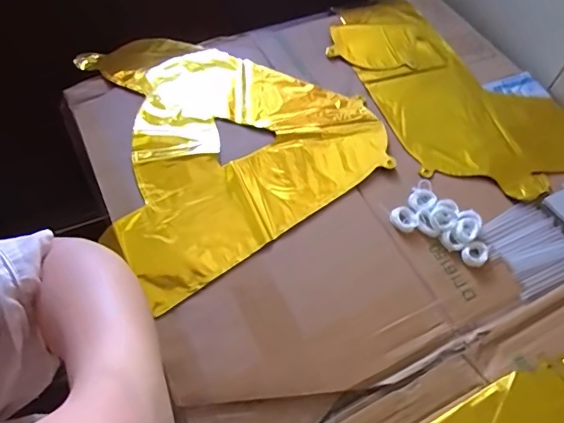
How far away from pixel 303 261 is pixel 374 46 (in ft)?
1.146

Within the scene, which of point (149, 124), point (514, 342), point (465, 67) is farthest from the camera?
point (465, 67)

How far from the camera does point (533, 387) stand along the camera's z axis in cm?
39.2

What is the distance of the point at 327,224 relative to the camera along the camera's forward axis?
470 mm

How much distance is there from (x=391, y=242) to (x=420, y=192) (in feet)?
0.234

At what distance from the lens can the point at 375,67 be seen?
61.0 cm

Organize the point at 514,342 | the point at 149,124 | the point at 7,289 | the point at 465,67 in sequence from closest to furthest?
1. the point at 7,289
2. the point at 514,342
3. the point at 149,124
4. the point at 465,67

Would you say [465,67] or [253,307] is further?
[465,67]

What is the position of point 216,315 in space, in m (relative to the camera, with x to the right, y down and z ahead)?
(-0.060, 0.094, 0.413)

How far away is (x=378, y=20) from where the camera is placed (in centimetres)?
66.9

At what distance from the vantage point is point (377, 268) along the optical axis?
0.450m

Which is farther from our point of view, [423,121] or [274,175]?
[423,121]

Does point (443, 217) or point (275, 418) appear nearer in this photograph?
point (275, 418)

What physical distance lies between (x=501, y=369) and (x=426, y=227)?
0.486 ft

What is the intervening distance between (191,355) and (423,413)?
20.1 cm

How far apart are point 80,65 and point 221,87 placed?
19.7 centimetres

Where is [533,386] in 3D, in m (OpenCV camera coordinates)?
(0.216, 0.150, 0.392)

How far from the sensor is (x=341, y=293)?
0.433m

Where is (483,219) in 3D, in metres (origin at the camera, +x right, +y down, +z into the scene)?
(0.215, 0.008, 0.485)

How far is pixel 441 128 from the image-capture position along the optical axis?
21.83 inches

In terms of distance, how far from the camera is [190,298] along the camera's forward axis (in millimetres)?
418

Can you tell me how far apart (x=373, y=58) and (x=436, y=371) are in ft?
1.346

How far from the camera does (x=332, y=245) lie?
0.461 metres
